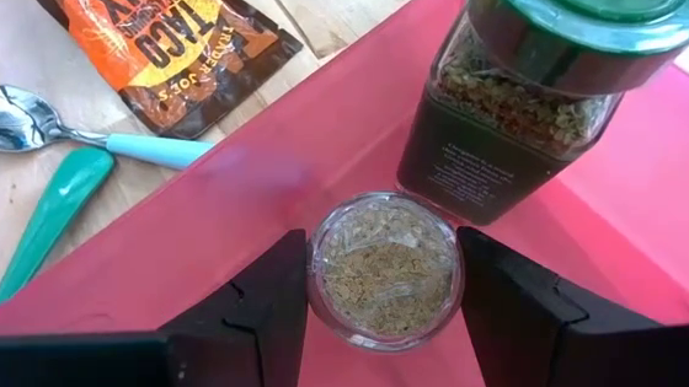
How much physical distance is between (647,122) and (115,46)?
249mm

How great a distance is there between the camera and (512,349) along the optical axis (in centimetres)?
7.9

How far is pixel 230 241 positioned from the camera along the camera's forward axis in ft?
0.53

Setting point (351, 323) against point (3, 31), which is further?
point (3, 31)

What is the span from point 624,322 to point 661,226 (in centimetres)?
13.9

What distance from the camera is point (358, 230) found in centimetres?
9.7

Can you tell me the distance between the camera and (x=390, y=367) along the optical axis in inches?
5.83

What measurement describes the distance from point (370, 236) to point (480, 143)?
3.8cm

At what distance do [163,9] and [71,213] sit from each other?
10.2 centimetres

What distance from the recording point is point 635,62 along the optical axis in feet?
0.22

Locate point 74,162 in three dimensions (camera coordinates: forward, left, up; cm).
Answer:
(16.8, 11.3, 1.3)

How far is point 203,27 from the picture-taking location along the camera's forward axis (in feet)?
0.63

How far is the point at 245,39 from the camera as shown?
19.4cm

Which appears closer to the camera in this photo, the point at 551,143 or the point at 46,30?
the point at 551,143

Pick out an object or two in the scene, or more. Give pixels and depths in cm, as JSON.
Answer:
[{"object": "taco mix packet", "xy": [156, 38], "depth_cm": 18.7}, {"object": "green-lidded spice jar", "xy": [538, 75], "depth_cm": 7.7}]

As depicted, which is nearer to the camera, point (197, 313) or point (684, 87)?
point (197, 313)

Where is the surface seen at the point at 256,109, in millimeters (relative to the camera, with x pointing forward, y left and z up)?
(184, 40, 39)

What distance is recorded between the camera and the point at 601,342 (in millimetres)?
55
